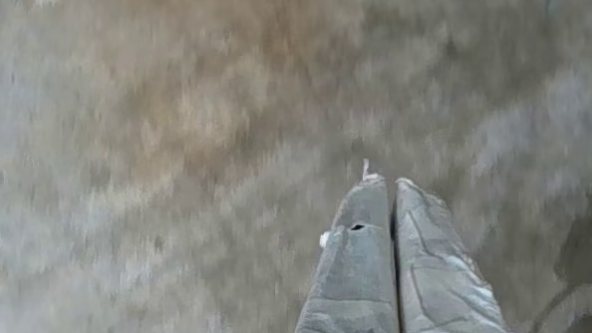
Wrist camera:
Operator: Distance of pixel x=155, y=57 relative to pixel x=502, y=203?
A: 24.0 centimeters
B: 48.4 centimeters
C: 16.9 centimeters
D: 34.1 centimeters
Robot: D: 34.1 centimeters
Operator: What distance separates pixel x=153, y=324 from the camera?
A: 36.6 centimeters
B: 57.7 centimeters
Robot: B: 57.7 centimeters
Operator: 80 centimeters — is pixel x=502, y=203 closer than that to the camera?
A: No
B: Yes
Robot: B: Yes
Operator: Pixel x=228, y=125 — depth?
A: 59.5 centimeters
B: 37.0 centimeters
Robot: A: 59.5 centimeters
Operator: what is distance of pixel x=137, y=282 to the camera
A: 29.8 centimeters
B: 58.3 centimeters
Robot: B: 58.3 centimeters
